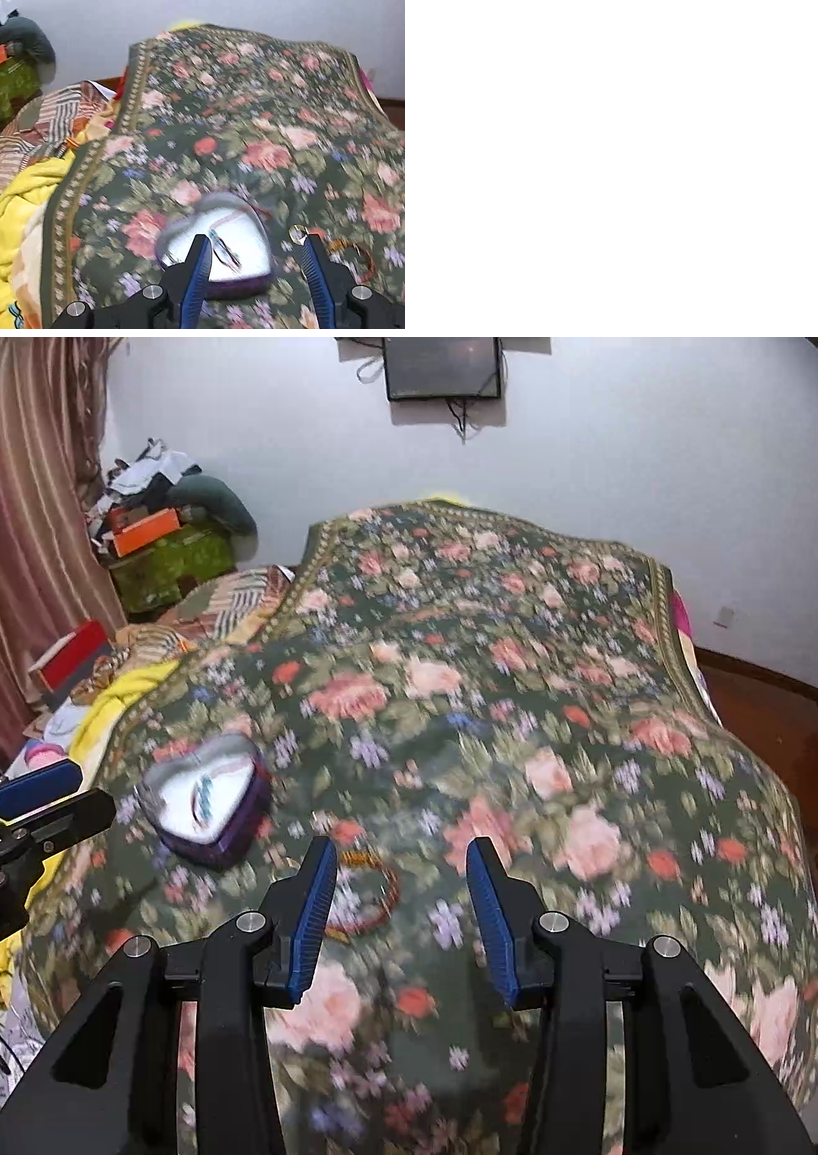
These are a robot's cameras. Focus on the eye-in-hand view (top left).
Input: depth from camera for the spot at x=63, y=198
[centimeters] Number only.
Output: 30.9
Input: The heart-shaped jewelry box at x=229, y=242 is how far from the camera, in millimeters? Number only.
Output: 226
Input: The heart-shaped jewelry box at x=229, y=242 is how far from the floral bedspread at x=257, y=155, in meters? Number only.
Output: 0.129
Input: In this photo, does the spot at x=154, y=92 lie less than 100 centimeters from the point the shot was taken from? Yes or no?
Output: yes
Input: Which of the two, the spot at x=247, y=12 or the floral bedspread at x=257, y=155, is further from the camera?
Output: spot at x=247, y=12
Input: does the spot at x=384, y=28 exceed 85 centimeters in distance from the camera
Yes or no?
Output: yes
